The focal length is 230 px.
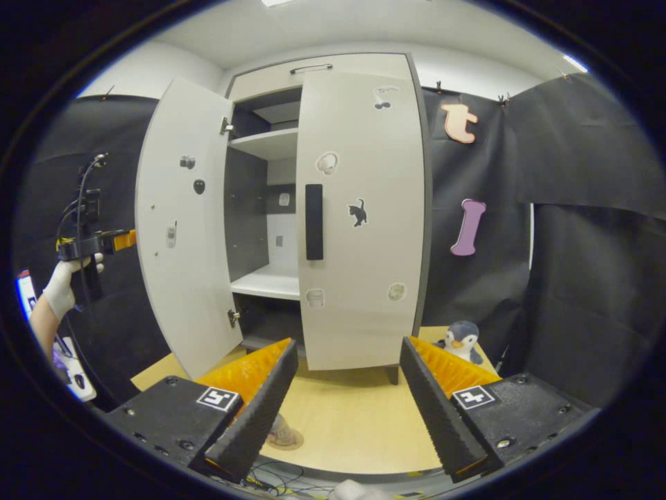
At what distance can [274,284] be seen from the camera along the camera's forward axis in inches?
23.25

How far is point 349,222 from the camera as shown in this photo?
399mm

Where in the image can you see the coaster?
(282, 436)

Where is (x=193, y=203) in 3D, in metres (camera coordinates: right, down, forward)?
(-0.302, -0.114, 0.406)

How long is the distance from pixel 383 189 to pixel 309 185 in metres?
0.138

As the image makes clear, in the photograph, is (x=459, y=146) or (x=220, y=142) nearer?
(x=220, y=142)

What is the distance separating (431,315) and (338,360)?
762 mm

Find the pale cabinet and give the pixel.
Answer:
[288, 73]

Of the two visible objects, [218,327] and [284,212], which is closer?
[218,327]

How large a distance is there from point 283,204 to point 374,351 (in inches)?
23.28

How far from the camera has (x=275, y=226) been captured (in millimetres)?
761

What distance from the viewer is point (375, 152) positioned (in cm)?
37.9

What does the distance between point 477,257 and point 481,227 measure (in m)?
0.168

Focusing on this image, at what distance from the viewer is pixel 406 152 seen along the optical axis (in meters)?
0.384

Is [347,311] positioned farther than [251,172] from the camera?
No

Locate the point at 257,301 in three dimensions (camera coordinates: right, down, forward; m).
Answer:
(-0.256, 0.194, 0.697)

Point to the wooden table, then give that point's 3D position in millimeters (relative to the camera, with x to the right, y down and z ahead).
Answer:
(350, 423), at (37, 500, 399)

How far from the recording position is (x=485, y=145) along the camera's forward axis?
0.771m

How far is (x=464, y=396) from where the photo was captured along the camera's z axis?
6.0cm

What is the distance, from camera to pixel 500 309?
903 mm

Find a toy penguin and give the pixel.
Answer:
(461, 337)
